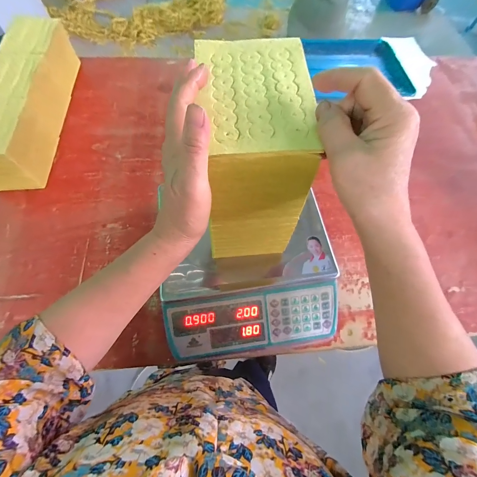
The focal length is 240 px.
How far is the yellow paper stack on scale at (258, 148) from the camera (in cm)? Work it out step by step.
Opposite edges: (251, 40), (272, 254)
True size ≈ 29.3 cm
Apparent size = √((272 - 251)² + (254 - 40)²) = 215 px
Depth = focal length × true size / apparent size = 240 × 29.3 / 215 = 32.7 cm
